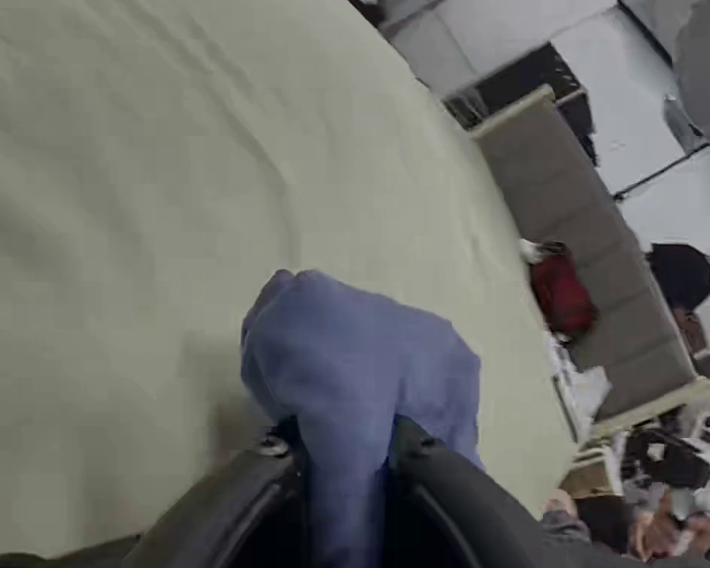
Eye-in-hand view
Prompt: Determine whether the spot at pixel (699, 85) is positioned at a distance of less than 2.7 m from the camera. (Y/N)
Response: Y

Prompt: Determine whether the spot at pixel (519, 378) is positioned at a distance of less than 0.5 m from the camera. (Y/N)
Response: N

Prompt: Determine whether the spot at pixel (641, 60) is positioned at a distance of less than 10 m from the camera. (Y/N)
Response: Y

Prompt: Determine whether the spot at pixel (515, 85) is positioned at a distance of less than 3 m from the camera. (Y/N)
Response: N

